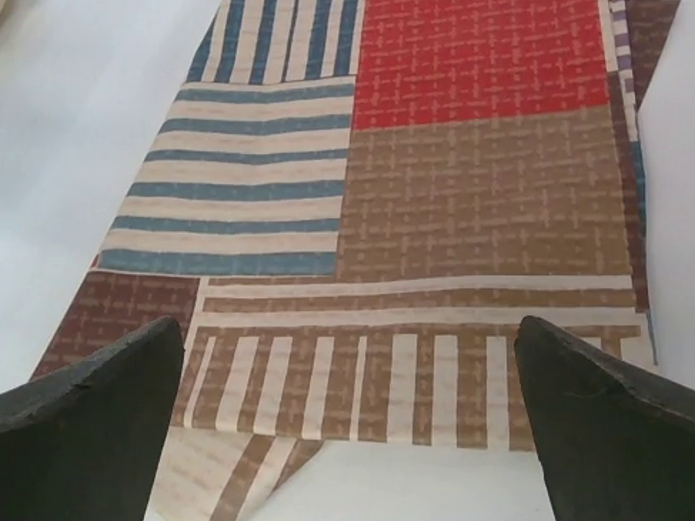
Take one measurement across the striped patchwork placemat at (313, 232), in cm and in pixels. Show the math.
Actual span ≈ 31.8 cm
Edges: (105, 243), (641, 215)
Span in pixels = √((641 − 105)² + (243 − 215)²) = 537 px
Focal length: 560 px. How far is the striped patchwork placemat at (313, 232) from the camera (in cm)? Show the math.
Distance = focal length × actual span / span in pixels = 560 × 31.8 / 537 = 33.2 cm
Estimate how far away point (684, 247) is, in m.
0.281
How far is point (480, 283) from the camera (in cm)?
29.6
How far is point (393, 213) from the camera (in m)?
0.330
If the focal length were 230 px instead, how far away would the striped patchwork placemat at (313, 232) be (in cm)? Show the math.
Distance = focal length × actual span / span in pixels = 230 × 31.8 / 537 = 13.6 cm
